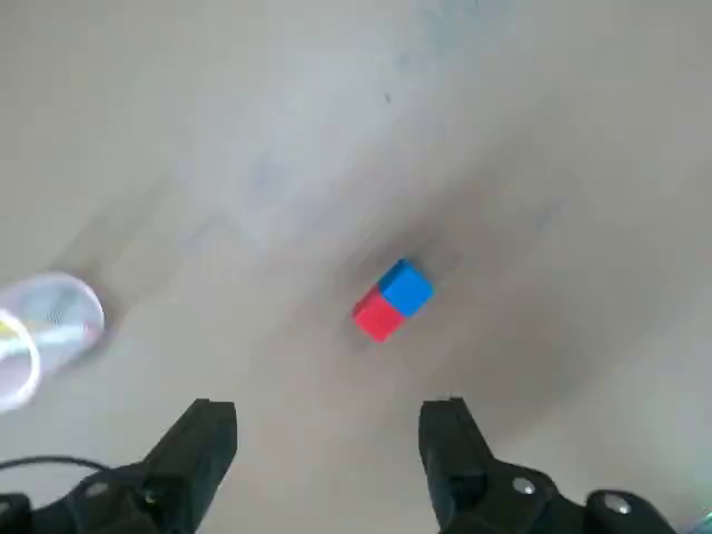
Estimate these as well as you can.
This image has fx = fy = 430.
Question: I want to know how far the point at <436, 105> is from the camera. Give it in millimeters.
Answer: 374 mm.

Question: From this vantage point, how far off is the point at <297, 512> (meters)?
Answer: 0.486 m.

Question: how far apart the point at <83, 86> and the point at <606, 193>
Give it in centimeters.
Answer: 47.5 cm.

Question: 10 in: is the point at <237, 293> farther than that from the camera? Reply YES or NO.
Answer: YES.

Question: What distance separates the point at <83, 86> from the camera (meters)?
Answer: 0.368 m.

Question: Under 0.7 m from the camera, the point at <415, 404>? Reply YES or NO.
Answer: YES.

